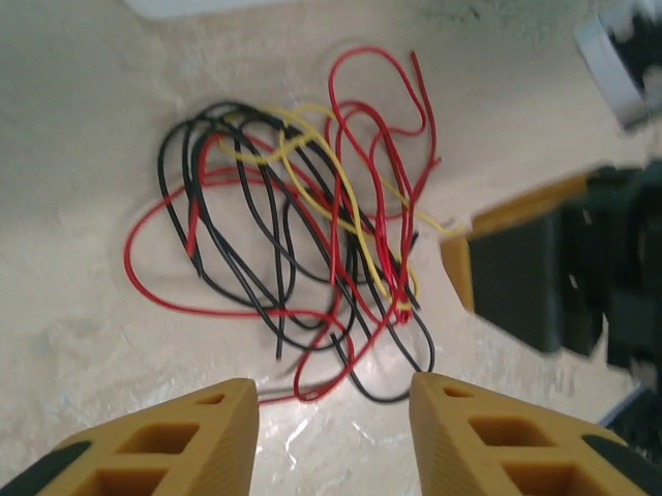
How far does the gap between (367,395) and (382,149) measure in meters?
0.168

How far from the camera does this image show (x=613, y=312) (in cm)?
13.0

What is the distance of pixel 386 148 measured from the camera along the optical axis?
0.933ft

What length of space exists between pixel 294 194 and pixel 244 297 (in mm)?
70

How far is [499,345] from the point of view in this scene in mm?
319

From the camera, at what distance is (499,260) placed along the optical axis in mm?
161

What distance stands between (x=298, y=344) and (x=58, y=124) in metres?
0.176

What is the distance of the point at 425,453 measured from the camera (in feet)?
0.264

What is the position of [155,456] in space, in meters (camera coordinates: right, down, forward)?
(-0.026, 0.032, 0.060)

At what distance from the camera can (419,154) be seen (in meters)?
0.296

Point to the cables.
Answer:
[300,238]

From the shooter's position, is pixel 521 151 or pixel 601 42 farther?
pixel 521 151

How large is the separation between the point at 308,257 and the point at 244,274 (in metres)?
0.042

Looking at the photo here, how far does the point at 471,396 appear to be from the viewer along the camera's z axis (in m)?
0.078

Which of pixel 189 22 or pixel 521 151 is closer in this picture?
pixel 189 22

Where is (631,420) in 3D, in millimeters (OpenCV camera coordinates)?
(288, 165, 377)

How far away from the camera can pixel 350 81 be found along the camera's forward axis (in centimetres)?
27.5

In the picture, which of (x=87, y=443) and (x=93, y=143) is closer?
(x=87, y=443)
